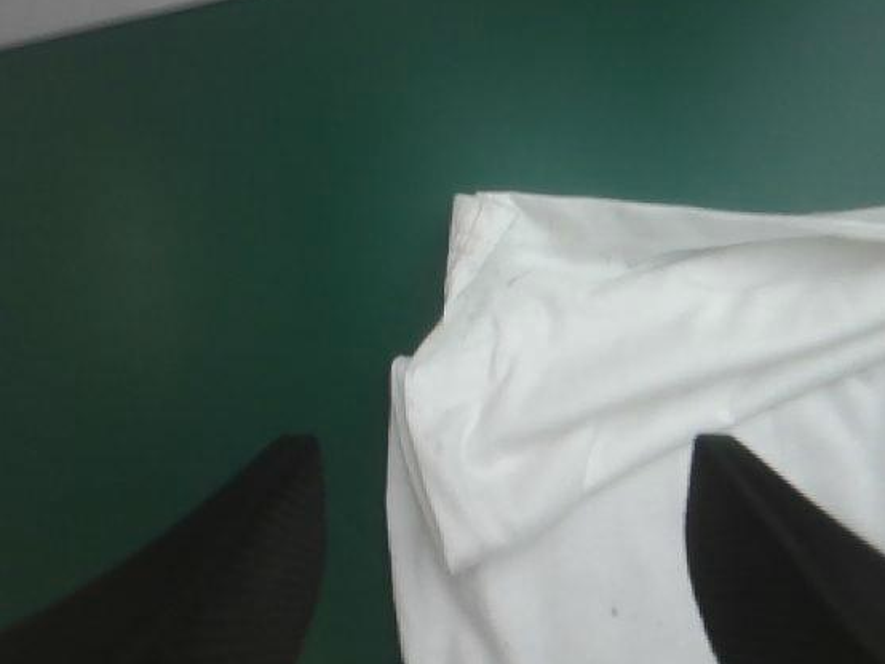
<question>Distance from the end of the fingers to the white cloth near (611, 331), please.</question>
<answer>roughly 0.196 m</answer>
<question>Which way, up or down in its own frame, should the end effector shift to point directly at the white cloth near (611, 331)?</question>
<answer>down</answer>
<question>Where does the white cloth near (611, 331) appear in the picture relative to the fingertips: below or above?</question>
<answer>above</answer>
